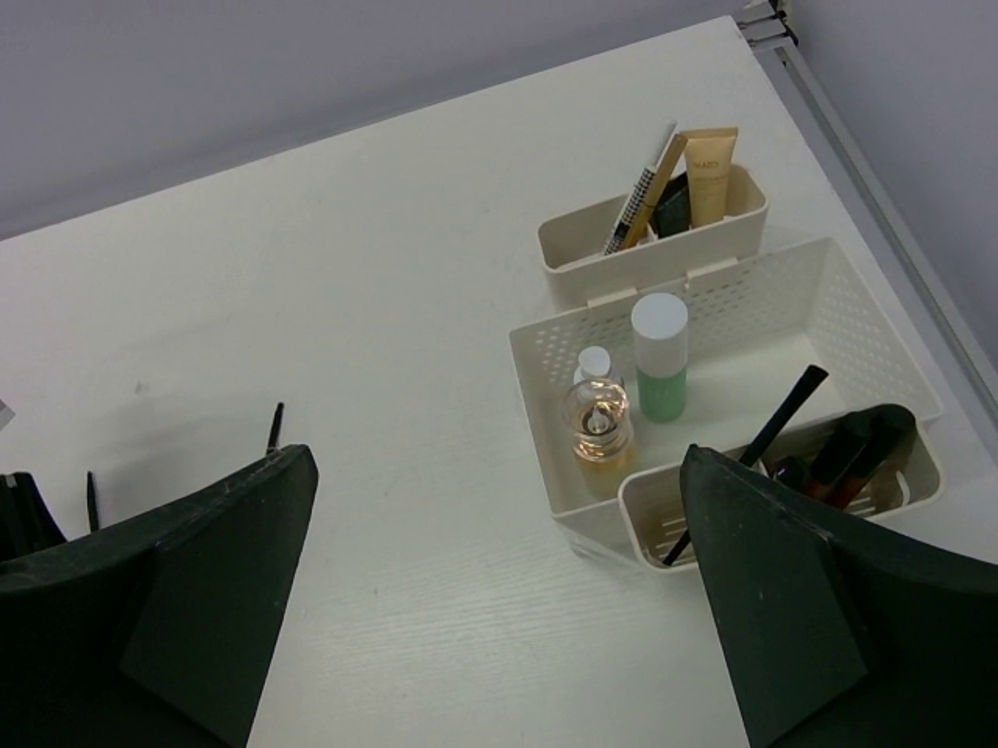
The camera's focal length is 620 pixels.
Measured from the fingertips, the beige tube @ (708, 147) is 25.2 centimetres away.
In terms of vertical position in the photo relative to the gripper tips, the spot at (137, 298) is further up.
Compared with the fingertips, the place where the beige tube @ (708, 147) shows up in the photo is higher.
